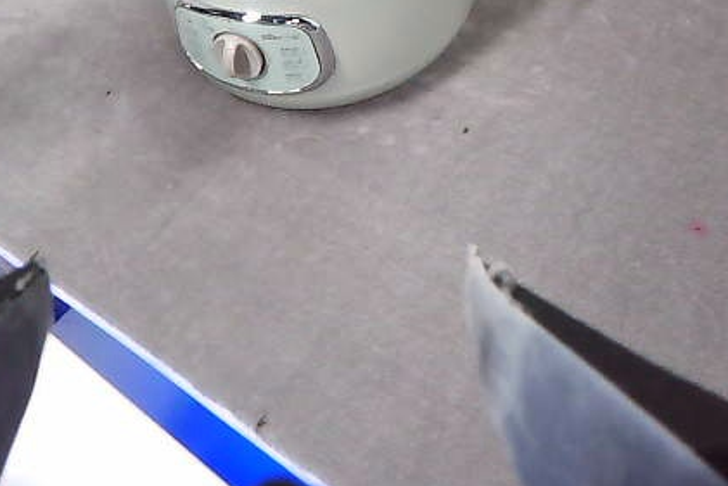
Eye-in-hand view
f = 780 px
What is the fingertip distance to the pot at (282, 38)? Measure in m. 0.39
Please say distance from gripper finger tip until the knob at (241, 56). Measure in m. 0.41
